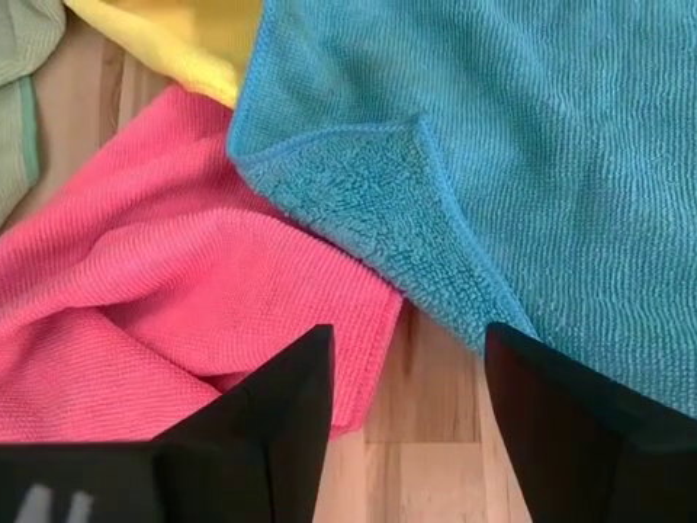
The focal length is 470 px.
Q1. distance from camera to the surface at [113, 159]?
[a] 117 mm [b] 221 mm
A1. [b]

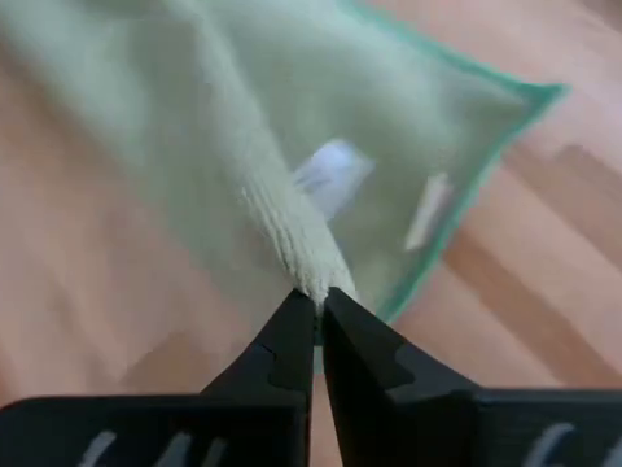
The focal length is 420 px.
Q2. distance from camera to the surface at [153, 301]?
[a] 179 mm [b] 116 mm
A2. [a]

